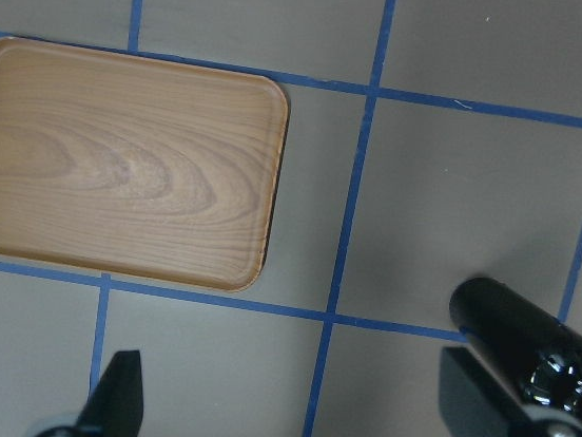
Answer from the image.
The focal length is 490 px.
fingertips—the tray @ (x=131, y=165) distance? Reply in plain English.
The tray lies roughly 38 centimetres from the fingertips.
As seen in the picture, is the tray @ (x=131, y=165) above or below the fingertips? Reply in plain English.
In the picture, the tray @ (x=131, y=165) is above the fingertips.
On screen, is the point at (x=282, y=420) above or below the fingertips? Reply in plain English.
In the picture, the point at (x=282, y=420) is below the fingertips.
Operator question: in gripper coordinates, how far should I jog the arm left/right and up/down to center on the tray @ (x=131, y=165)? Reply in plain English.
Go 14 centimetres left and 4 centimetres up.
